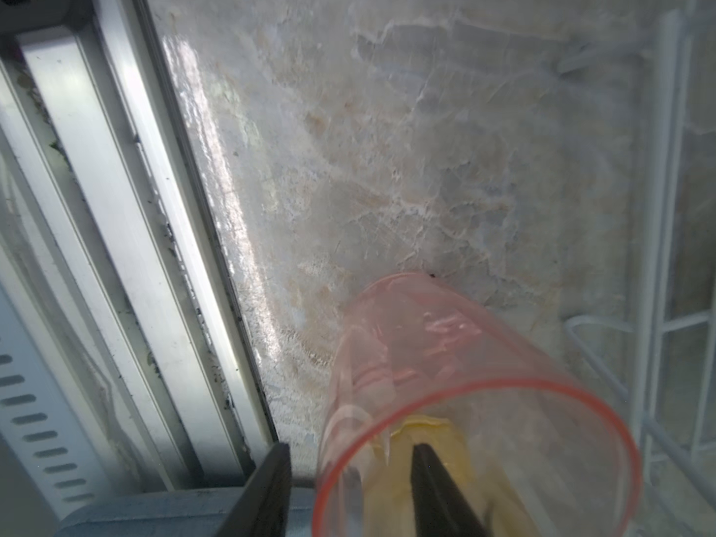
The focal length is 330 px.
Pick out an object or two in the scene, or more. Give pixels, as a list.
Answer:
- pink tumbler (440, 377)

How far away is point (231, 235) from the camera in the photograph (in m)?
0.14

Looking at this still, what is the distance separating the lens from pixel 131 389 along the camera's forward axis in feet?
0.54

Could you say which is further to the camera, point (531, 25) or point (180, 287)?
point (180, 287)

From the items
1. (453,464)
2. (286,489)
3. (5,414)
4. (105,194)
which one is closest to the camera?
(286,489)

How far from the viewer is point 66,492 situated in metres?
0.18

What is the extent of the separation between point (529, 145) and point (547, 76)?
0.02 meters

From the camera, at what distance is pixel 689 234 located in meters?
0.16

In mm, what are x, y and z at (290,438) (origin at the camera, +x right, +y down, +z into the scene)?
(-38, 90, 185)

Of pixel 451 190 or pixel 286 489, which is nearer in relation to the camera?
pixel 286 489

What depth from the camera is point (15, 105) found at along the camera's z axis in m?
0.12

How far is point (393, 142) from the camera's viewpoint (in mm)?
138

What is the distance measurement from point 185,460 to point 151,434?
25mm

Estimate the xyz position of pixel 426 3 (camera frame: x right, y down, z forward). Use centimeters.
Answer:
(2.5, -9.1, 12.3)

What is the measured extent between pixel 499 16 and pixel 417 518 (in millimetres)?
160

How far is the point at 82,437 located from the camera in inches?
6.69

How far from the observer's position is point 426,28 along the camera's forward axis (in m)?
0.13

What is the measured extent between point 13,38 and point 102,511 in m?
0.19
